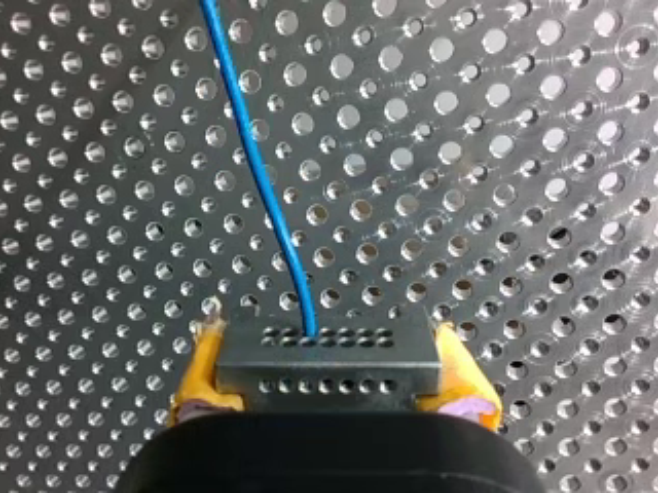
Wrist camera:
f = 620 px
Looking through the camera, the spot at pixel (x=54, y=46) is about 0.277 meters away.
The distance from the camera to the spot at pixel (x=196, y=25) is 0.262 meters.
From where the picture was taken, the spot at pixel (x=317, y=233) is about 0.278 meters away.
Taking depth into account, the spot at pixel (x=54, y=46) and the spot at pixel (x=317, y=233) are 0.143 meters apart.
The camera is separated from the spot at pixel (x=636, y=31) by 0.232 meters.
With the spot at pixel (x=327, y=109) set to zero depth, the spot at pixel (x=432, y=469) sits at -0.186 meters.
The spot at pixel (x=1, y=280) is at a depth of 0.319 meters.
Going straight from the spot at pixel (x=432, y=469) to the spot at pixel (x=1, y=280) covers 0.305 meters.
